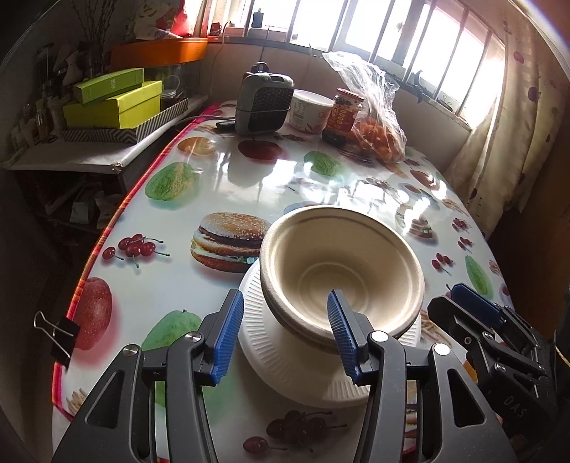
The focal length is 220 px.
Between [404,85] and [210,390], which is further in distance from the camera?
[404,85]

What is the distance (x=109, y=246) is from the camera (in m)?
0.193

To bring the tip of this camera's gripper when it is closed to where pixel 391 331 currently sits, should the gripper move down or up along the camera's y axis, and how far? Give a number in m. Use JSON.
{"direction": "down", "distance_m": 0.022}

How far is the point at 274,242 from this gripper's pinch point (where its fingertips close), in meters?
0.048

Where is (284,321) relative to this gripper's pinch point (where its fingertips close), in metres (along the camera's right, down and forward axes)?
(0.001, 0.015, -0.004)

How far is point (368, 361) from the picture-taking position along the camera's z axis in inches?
2.72

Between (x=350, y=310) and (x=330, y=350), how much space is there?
0.039m

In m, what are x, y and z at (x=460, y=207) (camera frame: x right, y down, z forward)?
(0.477, -0.087, 0.443)

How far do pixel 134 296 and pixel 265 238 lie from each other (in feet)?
0.465

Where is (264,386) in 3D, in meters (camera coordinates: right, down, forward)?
(-0.015, 0.121, 0.150)

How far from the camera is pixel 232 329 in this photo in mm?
96

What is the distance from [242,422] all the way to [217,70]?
832 millimetres

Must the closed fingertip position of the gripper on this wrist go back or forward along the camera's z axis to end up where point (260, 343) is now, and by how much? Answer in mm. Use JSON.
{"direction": "forward", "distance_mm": 26}

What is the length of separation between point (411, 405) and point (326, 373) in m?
0.116

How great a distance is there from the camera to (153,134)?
379mm

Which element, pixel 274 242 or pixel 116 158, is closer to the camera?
pixel 274 242

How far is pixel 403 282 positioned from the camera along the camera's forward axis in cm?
16.1

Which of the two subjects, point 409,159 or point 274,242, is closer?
point 274,242

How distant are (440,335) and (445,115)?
813mm

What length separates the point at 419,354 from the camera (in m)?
0.067

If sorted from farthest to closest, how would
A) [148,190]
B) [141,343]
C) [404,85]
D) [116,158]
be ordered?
1. [404,85]
2. [116,158]
3. [148,190]
4. [141,343]

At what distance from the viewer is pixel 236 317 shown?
0.349 ft

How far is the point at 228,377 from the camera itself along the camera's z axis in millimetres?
149

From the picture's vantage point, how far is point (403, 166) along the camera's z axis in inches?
20.32

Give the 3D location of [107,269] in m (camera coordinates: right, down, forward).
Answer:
(-0.188, 0.033, 0.177)

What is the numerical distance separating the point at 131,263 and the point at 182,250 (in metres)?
0.061

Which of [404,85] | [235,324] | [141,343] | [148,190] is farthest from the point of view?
[404,85]
